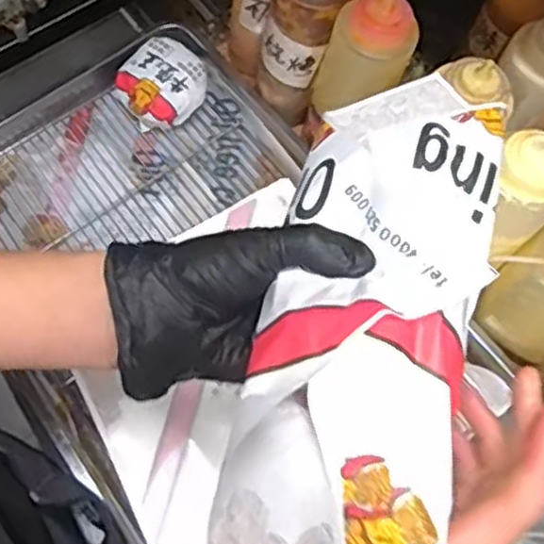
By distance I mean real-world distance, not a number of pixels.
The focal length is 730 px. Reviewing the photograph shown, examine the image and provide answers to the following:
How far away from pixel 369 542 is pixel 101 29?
76.9 centimetres

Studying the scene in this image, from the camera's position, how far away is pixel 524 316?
27.49 inches

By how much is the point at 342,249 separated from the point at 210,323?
0.247 ft

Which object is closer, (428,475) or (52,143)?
(428,475)

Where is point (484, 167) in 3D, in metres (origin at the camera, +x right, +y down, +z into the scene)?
(0.105, -0.055, 0.377)

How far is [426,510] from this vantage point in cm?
31.4

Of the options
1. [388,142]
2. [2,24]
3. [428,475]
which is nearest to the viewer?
[428,475]

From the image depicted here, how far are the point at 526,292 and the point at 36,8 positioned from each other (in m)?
0.60

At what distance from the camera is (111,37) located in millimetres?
914

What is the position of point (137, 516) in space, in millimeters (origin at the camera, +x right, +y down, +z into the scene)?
(-127, 215, 717)

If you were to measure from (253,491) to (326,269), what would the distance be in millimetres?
104

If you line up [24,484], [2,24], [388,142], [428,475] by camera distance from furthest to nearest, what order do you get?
[2,24] > [24,484] > [388,142] > [428,475]

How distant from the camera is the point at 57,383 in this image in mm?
724

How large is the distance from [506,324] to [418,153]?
386mm

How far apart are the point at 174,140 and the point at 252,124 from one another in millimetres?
95

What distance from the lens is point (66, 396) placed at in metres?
0.73

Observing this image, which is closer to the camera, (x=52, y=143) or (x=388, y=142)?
(x=388, y=142)

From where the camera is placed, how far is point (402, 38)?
0.65 metres

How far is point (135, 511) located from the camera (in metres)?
0.72

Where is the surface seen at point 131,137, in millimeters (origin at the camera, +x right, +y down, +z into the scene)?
(-168, -162, 844)

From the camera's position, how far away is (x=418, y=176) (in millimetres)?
363

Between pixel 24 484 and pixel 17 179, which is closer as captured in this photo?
pixel 24 484

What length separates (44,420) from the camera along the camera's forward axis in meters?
0.69
